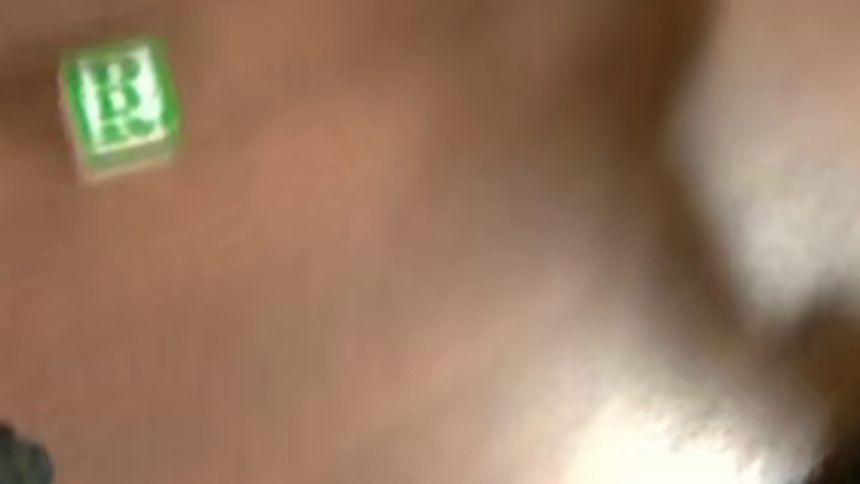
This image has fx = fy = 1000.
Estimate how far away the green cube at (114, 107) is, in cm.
30.6
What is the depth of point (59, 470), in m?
0.09
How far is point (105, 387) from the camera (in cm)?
33.8
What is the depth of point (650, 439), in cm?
43.3
